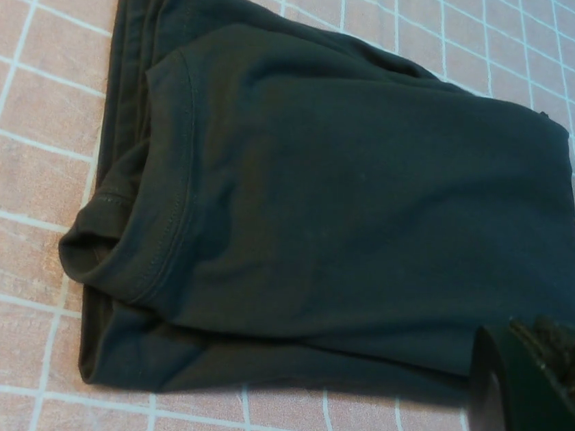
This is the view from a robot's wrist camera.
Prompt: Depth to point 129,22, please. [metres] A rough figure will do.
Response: 0.35 metres

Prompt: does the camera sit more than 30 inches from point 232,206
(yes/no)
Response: no

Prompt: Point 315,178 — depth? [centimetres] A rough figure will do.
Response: 34 centimetres

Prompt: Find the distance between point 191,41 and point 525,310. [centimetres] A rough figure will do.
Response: 27 centimetres

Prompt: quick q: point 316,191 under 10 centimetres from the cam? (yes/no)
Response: no

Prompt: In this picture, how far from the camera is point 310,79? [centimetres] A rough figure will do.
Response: 38 centimetres

